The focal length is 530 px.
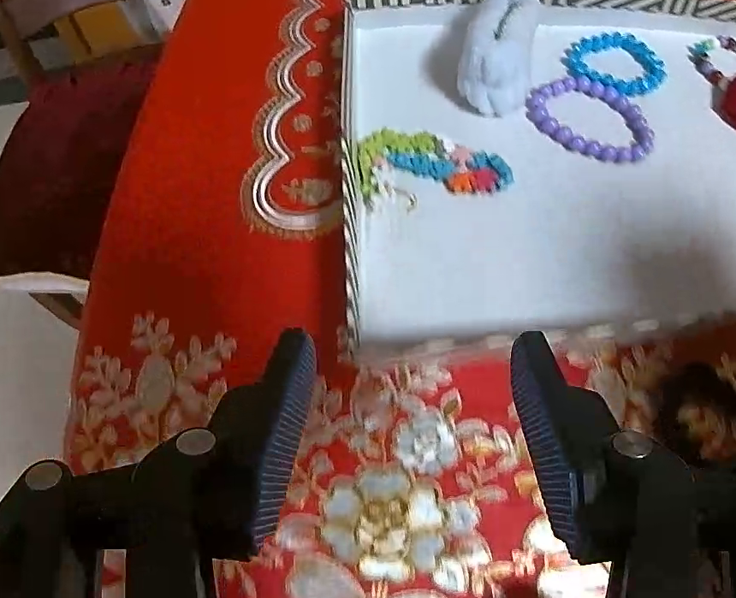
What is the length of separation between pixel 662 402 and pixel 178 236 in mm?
252

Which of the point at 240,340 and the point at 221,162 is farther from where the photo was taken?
the point at 221,162

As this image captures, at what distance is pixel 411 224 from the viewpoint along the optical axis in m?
0.254

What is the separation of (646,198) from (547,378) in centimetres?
20.2

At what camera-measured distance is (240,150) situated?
281 millimetres

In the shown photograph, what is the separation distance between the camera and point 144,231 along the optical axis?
266 mm

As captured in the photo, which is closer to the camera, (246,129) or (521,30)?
(521,30)

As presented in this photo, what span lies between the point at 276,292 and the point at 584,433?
18.5 centimetres

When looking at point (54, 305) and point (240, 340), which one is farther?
point (54, 305)

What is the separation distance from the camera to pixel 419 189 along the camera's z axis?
260 mm

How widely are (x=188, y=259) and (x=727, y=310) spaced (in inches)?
10.67

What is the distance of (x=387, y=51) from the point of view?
29.9cm

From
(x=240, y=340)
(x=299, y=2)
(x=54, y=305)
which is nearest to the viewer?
(x=240, y=340)

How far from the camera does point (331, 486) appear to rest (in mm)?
213

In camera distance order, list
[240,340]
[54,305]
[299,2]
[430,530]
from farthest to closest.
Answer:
[54,305] → [299,2] → [240,340] → [430,530]

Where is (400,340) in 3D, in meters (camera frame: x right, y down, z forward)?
(0.014, 0.018, 0.233)

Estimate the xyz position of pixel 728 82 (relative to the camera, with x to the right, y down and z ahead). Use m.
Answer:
(0.235, -0.134, 0.263)

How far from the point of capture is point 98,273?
0.849 ft

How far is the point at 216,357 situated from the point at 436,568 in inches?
5.25

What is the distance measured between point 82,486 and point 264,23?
13.07 inches

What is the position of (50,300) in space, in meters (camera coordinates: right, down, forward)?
(-0.556, 0.022, 0.808)

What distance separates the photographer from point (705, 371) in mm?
211

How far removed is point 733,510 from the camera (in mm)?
63
